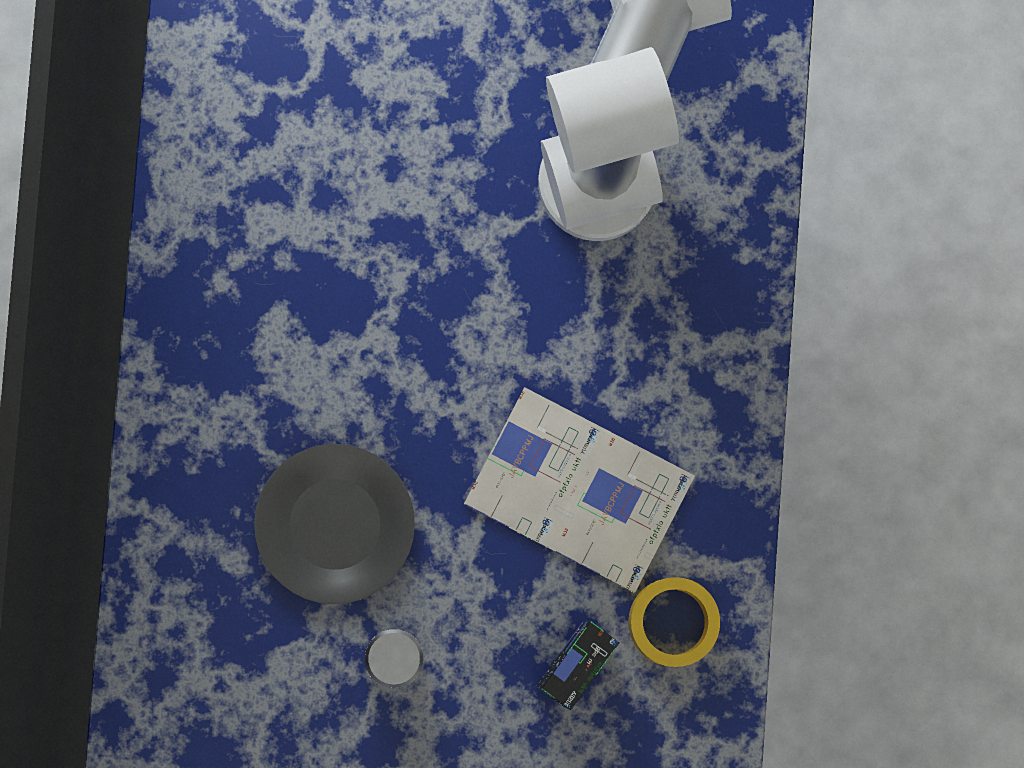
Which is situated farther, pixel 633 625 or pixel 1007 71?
pixel 1007 71

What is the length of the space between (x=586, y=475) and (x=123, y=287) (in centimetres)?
81.1

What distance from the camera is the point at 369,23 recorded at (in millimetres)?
3767

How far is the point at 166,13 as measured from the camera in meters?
3.761

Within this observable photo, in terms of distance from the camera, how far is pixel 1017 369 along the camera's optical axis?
440.8cm

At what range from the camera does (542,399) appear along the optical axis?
3.728m

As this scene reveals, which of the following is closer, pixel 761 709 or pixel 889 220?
pixel 761 709

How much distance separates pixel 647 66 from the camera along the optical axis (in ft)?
10.911

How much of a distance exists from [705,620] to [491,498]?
0.943 feet

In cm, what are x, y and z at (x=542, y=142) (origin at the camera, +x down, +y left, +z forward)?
(-27.7, -3.5, 364.9)

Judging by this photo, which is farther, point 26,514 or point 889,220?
point 889,220

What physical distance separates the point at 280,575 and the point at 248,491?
108 millimetres

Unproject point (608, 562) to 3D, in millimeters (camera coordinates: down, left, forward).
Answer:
(209, -113, 3716)

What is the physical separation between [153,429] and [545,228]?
51.8cm

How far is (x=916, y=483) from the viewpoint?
14.407ft

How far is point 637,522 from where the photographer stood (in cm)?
372.0

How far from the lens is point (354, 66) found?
3763 mm
